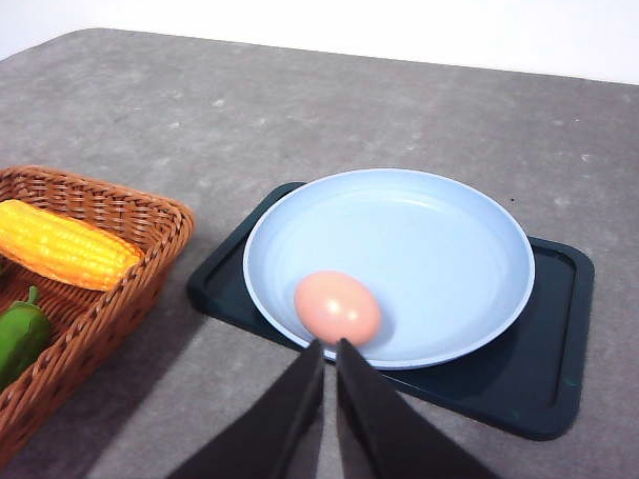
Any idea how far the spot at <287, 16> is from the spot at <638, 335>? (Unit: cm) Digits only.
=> 62.3
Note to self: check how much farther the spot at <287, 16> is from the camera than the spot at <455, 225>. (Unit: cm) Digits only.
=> 34.4
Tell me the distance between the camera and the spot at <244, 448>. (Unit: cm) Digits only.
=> 7.3
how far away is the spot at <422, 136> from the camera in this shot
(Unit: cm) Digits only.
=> 51.5
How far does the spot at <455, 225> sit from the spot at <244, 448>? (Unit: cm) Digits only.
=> 32.4
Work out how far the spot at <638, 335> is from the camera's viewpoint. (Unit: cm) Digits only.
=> 30.6
